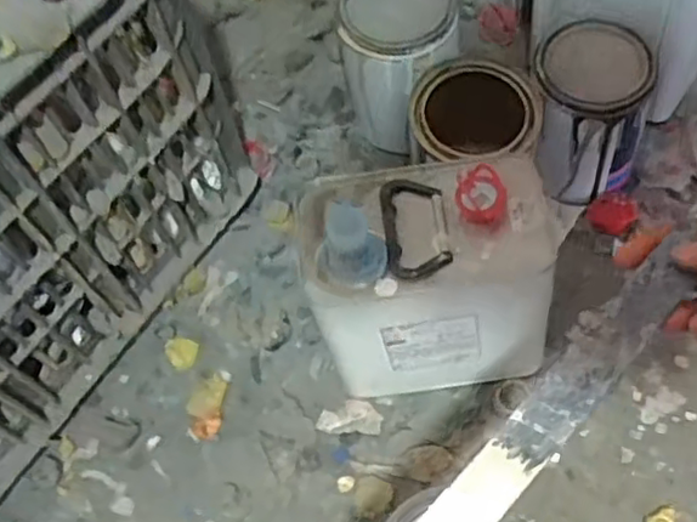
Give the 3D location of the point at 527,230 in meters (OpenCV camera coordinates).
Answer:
(0.128, -0.022, 0.541)

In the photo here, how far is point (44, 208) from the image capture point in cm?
55.7

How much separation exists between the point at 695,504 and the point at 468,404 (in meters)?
0.20

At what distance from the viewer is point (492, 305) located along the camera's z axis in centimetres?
53.7

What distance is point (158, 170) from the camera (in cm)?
63.9

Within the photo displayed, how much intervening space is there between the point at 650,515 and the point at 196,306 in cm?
43.1

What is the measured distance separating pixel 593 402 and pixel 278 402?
31.7 cm

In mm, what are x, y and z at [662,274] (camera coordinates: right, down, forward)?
(185, 7, 433)

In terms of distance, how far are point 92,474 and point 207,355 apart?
13.0cm

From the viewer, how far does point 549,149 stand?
0.69 meters

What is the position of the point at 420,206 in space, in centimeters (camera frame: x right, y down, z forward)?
(5.3, -3.8, 55.9)

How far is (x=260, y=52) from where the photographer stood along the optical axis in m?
0.91

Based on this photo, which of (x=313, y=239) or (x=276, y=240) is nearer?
(x=313, y=239)

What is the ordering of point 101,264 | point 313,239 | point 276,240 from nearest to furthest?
point 313,239
point 101,264
point 276,240

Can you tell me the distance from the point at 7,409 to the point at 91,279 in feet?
0.38

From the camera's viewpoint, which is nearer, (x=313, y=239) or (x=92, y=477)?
(x=313, y=239)

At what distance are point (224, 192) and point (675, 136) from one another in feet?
1.47

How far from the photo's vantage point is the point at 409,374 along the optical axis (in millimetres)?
608

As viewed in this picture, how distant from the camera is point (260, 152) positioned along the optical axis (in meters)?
0.79

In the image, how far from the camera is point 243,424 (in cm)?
64.9

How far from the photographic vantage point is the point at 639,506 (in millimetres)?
559

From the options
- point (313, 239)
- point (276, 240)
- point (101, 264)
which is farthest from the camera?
point (276, 240)

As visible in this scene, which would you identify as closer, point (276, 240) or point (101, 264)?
point (101, 264)
